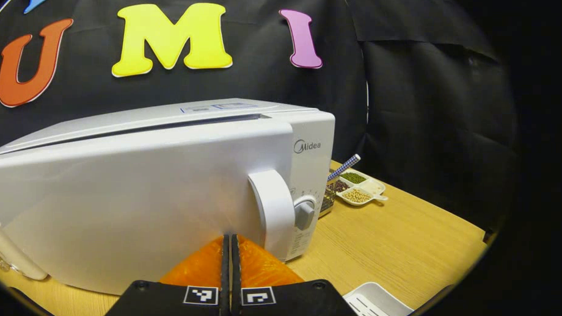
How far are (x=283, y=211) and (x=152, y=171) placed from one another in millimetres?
86

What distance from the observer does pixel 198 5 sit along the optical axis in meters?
0.377

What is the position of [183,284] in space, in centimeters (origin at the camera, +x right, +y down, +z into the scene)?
(-4.2, 7.3, 6.8)

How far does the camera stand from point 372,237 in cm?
31.3

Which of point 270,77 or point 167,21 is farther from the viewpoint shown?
point 270,77

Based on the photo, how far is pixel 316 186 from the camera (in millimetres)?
194

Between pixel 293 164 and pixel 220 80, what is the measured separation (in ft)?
1.497

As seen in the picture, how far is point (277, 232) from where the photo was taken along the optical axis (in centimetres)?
12.5

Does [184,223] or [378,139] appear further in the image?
[378,139]

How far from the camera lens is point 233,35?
18.68 inches

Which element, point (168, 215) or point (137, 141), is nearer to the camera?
point (137, 141)

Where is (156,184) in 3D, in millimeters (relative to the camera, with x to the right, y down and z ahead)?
(-72, 19, 96)

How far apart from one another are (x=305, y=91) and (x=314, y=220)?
569 millimetres

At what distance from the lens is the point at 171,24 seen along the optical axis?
0.359 metres

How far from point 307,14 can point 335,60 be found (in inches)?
9.82

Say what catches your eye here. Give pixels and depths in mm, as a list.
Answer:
- microwave (153, 191): 96 mm

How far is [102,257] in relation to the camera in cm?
8.6

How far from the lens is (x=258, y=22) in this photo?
1.651 feet
